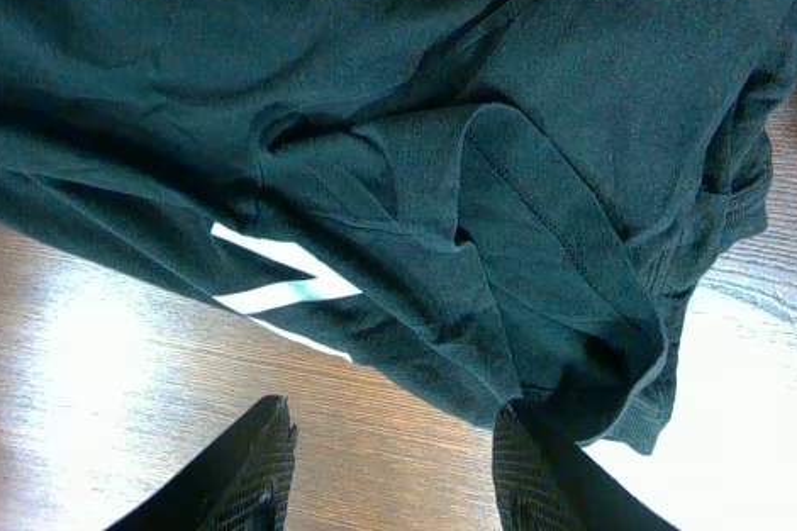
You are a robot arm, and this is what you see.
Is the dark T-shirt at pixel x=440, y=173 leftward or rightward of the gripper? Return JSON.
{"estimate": "right"}
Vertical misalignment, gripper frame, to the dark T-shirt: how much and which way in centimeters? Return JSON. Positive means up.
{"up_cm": 0.4}
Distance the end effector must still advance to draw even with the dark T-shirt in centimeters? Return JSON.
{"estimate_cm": 11.9}
